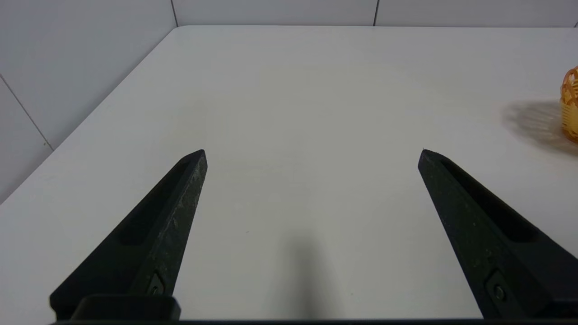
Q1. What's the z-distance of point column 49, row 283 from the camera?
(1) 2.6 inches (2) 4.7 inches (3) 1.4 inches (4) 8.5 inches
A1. (4)

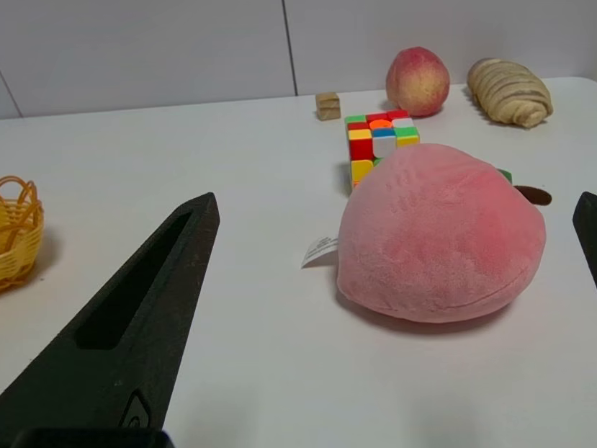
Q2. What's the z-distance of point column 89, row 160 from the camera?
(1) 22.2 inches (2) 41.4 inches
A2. (1)

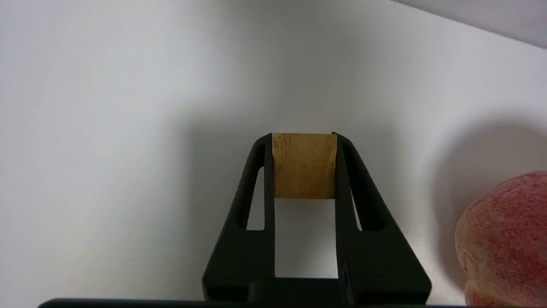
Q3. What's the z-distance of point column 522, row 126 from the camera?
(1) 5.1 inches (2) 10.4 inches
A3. (1)

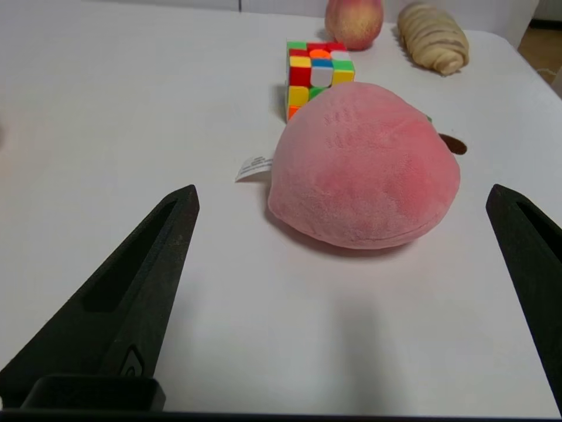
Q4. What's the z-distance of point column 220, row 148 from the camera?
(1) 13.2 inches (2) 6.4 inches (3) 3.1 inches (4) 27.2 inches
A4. (1)

